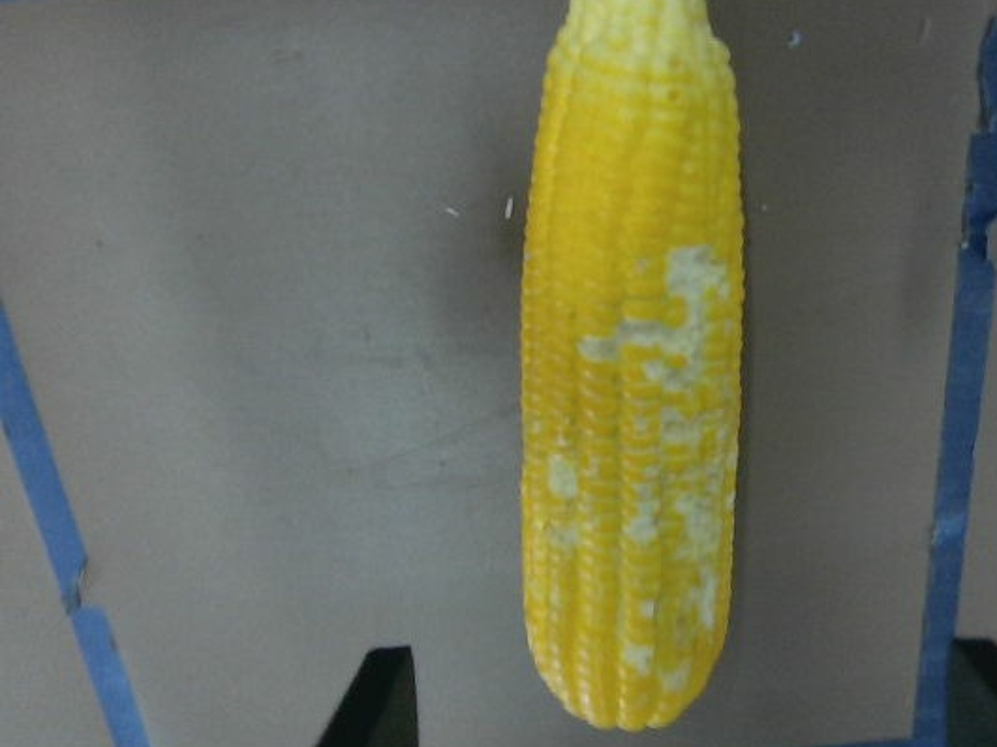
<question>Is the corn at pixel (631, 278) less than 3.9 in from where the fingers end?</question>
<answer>yes</answer>
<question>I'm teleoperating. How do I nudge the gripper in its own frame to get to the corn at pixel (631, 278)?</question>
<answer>left: 0.3 in, then up: 2.8 in, then forward: 0.5 in</answer>
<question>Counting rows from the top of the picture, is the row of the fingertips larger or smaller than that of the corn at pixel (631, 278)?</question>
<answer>larger</answer>
